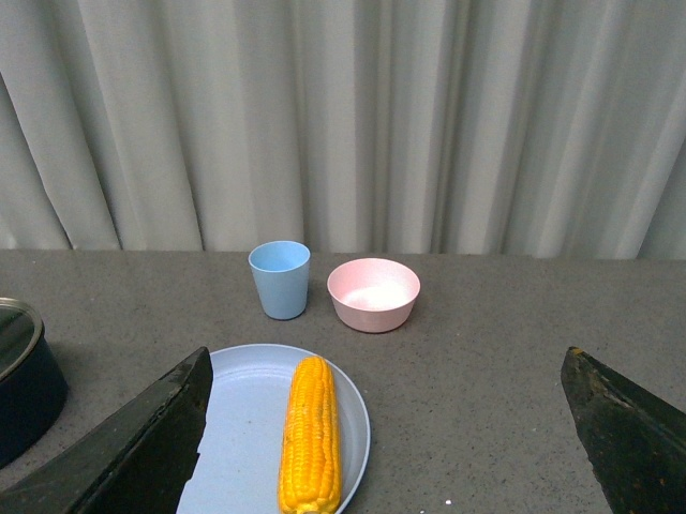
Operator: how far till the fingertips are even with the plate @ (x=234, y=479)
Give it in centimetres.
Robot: 14.5 centimetres
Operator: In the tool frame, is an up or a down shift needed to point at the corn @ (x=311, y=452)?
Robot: down
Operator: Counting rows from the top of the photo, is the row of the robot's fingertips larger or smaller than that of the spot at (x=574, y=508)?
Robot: smaller
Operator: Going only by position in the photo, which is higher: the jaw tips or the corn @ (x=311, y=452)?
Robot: the jaw tips
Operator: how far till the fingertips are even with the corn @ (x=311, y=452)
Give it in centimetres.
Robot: 13.6 centimetres
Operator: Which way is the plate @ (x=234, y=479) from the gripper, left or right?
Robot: left
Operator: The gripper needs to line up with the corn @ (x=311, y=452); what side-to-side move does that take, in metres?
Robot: 0.033 metres to the left
